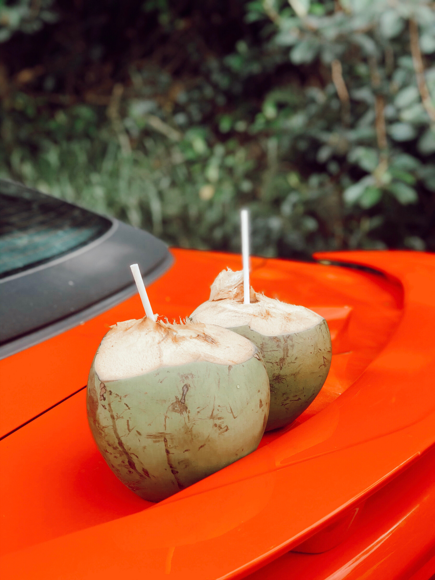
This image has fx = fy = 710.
(1) Across, is the coconut with white straw @ (174, 400) bigger than 100 mm?
Solution: Yes
(2) Tell me the distance between the camera and the coconut with white straw @ (174, 400). I need it in mm. No need to be exact.
Solution: About 653 mm
(3) How wide should I open the fingers to get around the white drinking straw @ (246, 253) (mm)? No need to be exact.
Solution: About 7 mm
(4) How much distance separates the camera from the white drinking straw @ (246, 253) (mm)? No need to be exact.
Solution: About 814 mm
